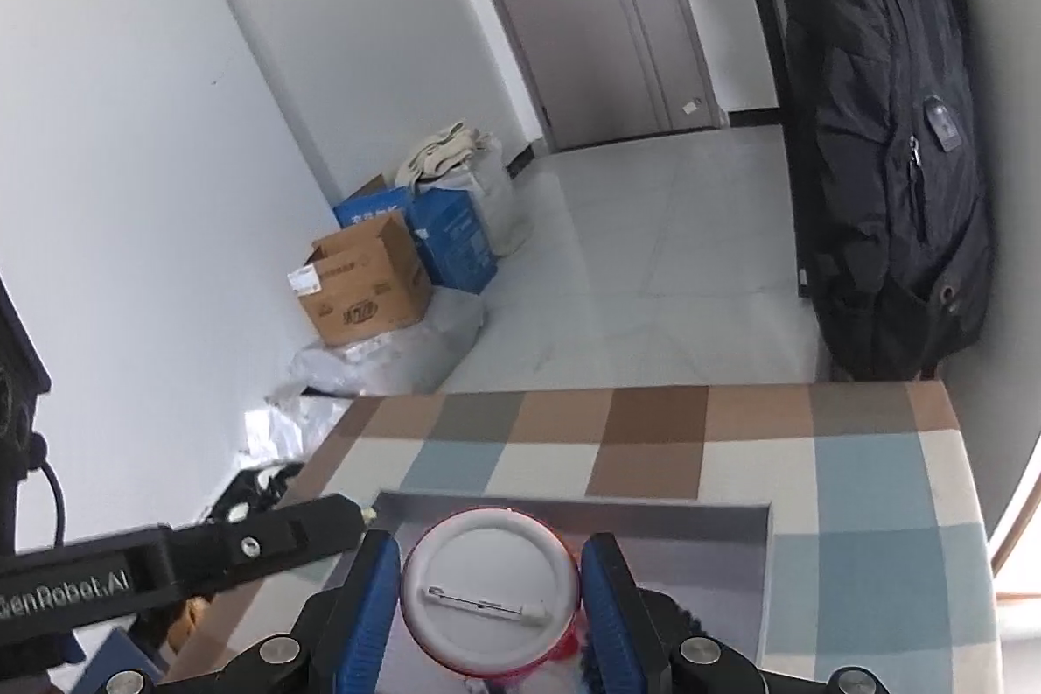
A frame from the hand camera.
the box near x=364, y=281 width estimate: 29 cm
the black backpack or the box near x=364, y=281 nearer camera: The black backpack
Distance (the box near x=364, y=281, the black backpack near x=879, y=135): 104 cm
